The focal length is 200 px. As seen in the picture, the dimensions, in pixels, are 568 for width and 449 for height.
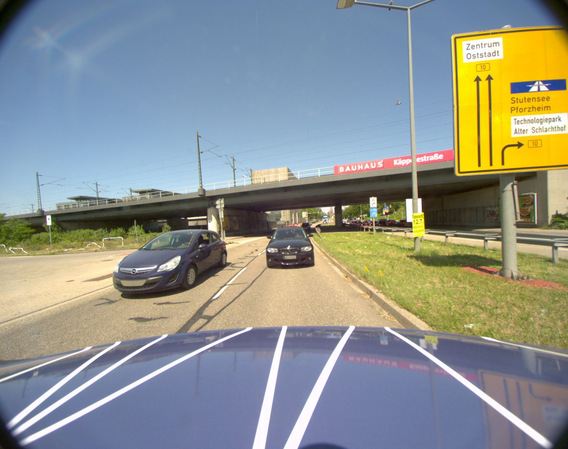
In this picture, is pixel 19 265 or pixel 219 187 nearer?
pixel 19 265

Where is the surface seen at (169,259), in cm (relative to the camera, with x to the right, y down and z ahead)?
(-277, 79, 477)

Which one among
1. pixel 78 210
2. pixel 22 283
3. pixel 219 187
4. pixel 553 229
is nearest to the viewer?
pixel 22 283

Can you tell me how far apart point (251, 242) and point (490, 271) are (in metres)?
17.4

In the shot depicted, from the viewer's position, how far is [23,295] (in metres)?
5.64

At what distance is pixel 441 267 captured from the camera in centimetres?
635

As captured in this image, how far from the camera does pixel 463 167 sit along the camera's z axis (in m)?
4.27

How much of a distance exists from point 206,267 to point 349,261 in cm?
483

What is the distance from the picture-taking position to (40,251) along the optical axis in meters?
20.2

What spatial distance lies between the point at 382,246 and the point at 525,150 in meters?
7.87

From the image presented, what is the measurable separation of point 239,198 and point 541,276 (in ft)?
91.7

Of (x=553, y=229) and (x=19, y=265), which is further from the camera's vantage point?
(x=553, y=229)

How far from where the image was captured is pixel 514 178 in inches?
165

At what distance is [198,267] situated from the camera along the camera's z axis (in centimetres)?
552

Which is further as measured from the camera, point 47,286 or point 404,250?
point 404,250

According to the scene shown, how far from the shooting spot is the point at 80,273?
28.6 feet

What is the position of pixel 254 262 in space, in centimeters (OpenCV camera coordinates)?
(-138, 161, 900)

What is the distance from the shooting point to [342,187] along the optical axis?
24.1m

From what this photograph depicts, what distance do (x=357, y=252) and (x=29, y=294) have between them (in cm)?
1159

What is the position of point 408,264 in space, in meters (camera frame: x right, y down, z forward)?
(4.03, 1.24, 6.50)

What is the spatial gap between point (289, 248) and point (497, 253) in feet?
27.5

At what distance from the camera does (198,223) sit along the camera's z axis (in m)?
68.8

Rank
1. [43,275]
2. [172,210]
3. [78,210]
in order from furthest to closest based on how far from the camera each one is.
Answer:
[78,210], [172,210], [43,275]
